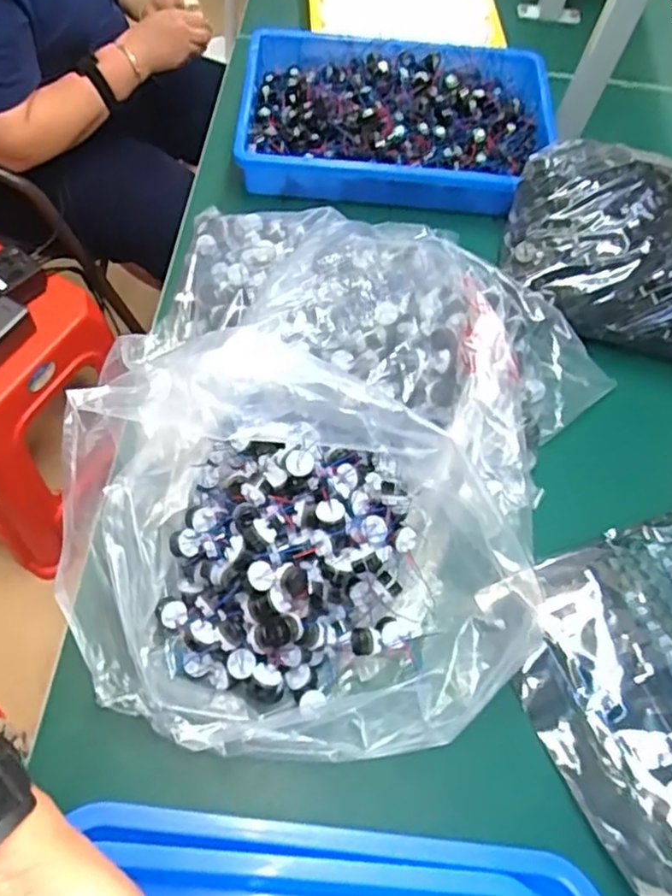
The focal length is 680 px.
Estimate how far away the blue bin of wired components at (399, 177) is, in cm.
82.3
